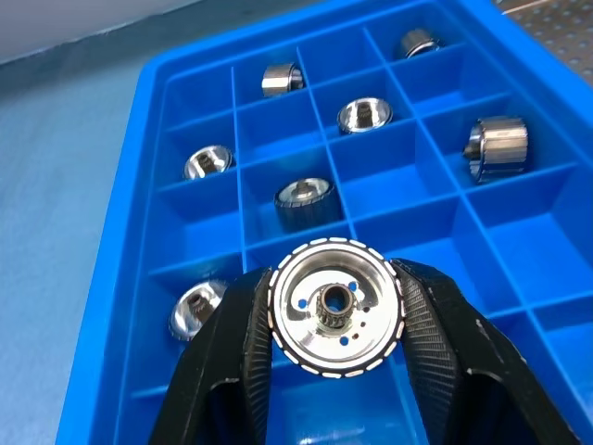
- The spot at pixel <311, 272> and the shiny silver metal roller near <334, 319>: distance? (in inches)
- 0.6 in.
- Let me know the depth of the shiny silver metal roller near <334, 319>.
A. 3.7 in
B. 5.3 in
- A.
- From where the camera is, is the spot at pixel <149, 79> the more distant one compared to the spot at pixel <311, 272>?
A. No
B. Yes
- B.
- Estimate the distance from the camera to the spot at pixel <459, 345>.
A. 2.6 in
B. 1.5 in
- A.
